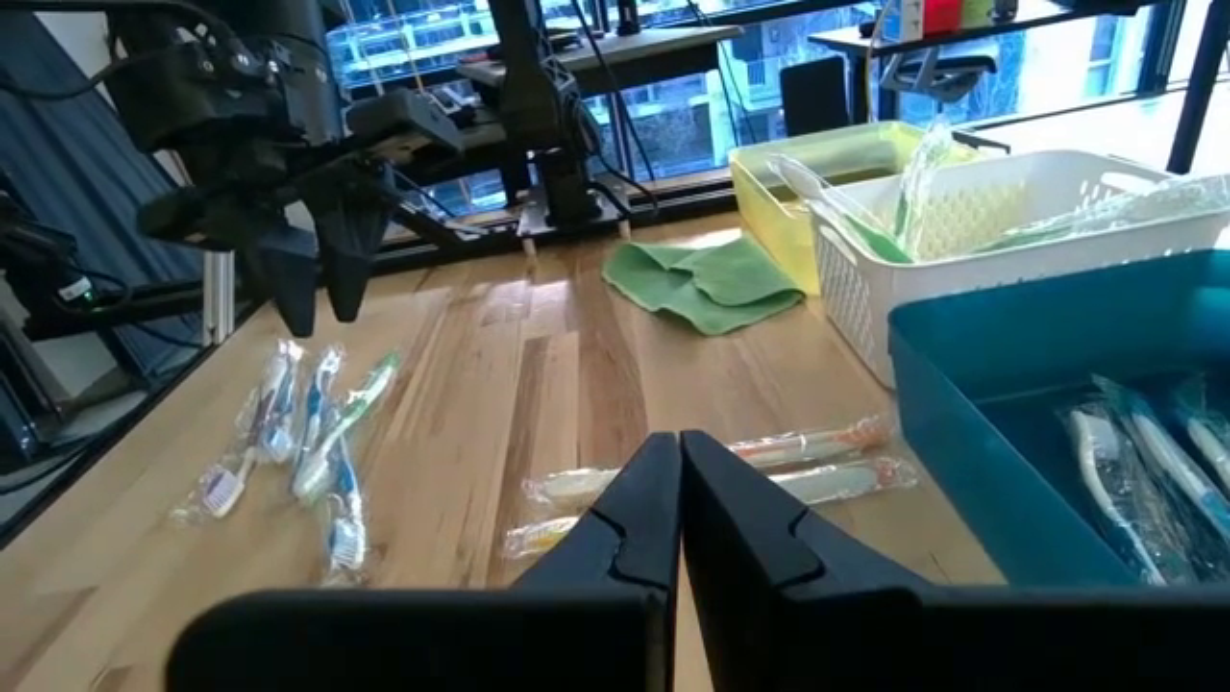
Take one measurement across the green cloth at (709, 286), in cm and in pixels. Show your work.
Physical size ≈ 14.8 cm
Edges: (620, 292), (793, 282)
Apparent size = sqrt((793 - 620)^2 + (292 - 282)^2) = 173 px
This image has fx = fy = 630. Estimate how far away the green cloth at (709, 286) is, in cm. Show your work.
Depth = focal length * physical size / apparent size = 630 * 14.8 / 173 = 53.9 cm
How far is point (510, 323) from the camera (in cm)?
53.6
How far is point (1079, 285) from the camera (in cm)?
31.7
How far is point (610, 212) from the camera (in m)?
0.689
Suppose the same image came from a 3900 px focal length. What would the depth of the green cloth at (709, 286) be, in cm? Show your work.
Depth = focal length * physical size / apparent size = 3900 * 14.8 / 173 = 333.6 cm
